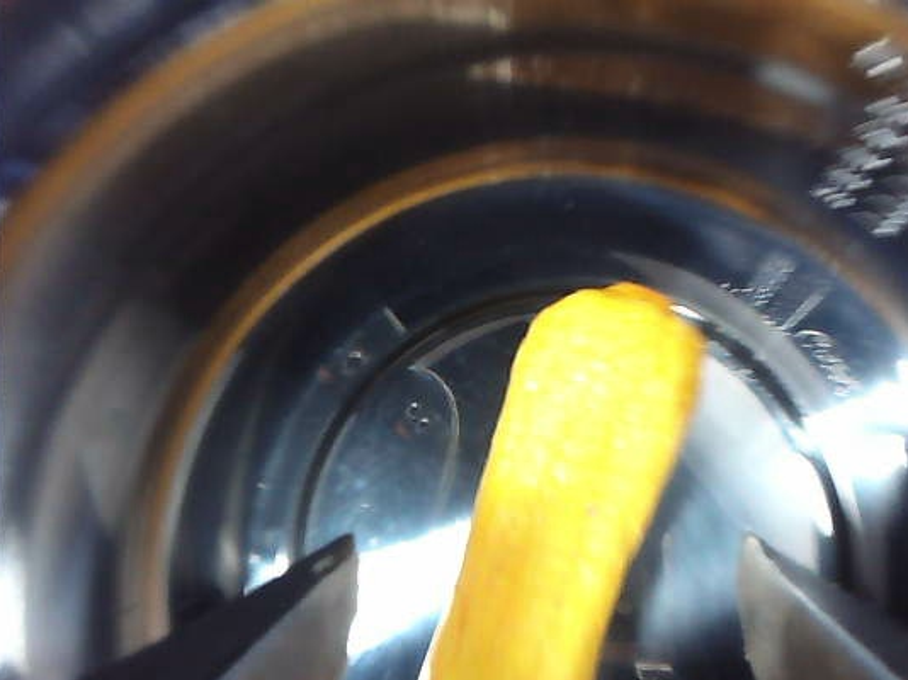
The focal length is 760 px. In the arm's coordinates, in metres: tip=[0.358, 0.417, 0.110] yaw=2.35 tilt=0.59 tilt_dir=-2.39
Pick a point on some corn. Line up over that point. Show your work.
Corn: pixel (565, 529)
Where the gripper would land: (549, 554)
Gap right in the image ≈ 0.002 m
Gap up in the image ≈ 0.005 m
Image right, in the arm's axes = (cos(yaw), sin(yaw)) = (cos(2.35), sin(2.35)) = (-0.703, 0.711)
Image up, in the arm's axes = (-sin(yaw), cos(yaw)) = (-0.711, -0.703)
Move = gap right × image right + gap up × image up = 0.002 × (-0.703, 0.711) + 0.005 × (-0.711, -0.703) = (-0.005, -0.002) m
New position = tip + move = (0.358, 0.417) + (-0.005, -0.002) = (0.353, 0.415) m
Length of the move = √((-0.005)² + (-0.002)²) = 0.005 m
Lined up to begin with (within 0.02 m)? 0.005 < 0.02, so yes
